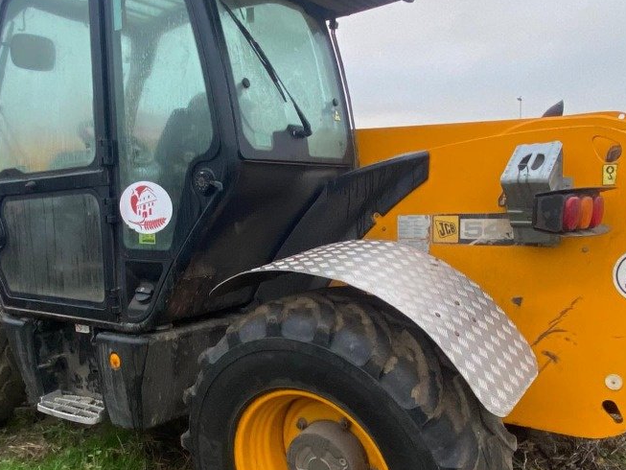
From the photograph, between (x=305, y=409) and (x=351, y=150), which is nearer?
(x=305, y=409)

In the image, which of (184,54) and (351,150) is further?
(351,150)

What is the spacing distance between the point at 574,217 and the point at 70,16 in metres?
2.25

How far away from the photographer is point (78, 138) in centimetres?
280

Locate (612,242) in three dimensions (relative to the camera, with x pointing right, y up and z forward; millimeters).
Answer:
(935, -24, 2009)

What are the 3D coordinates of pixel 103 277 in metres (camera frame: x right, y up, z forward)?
(-0.92, -0.19, 2.73)

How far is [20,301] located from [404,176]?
6.62 feet

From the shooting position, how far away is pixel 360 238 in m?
2.56

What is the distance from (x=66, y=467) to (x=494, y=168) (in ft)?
7.92

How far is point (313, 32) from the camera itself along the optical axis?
3.01 m

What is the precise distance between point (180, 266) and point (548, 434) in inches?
75.1

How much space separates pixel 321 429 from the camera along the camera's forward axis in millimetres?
2103

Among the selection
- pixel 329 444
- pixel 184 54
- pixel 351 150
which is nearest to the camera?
pixel 329 444

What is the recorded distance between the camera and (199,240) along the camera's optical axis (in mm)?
2460

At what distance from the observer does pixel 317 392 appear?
2.01 meters

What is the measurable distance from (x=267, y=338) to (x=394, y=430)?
0.51m

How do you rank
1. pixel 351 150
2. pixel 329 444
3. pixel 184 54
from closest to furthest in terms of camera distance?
pixel 329 444, pixel 184 54, pixel 351 150

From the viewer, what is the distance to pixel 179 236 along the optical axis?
248 centimetres

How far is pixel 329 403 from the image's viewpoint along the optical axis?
2025 mm

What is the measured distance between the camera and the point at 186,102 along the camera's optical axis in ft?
8.09

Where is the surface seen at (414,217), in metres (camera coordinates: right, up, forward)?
(0.38, 0.06, 2.39)

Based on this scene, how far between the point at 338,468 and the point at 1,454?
7.31 feet
